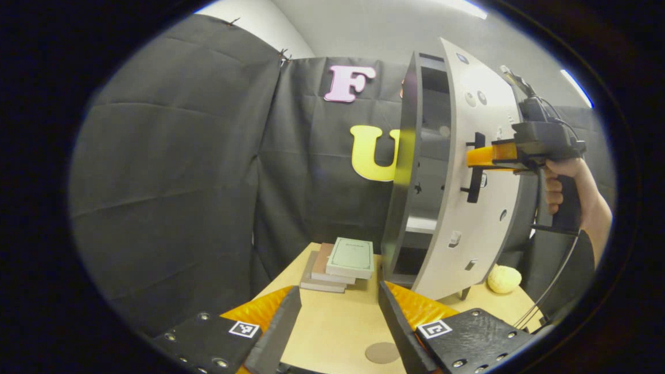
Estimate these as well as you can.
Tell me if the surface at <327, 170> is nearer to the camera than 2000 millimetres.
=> yes
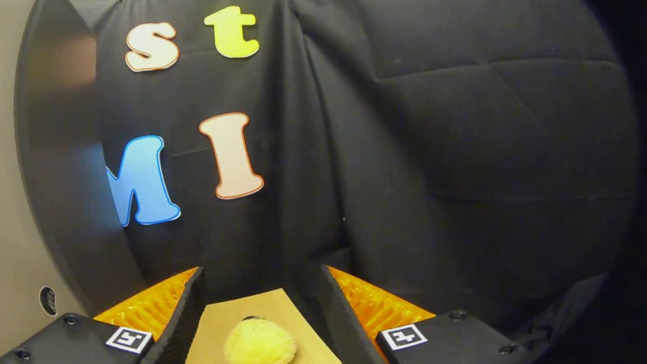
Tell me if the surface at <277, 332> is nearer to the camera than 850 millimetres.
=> yes
